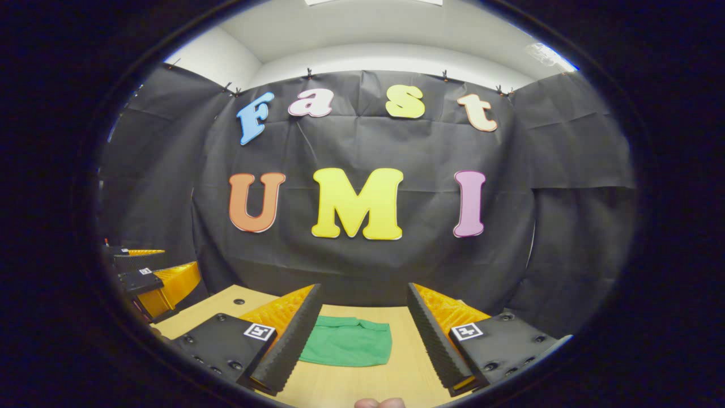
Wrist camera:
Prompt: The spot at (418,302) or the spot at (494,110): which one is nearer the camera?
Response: spot at (418,302)

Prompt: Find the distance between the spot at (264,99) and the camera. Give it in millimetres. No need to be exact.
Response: 704

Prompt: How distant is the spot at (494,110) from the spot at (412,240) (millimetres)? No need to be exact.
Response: 1029

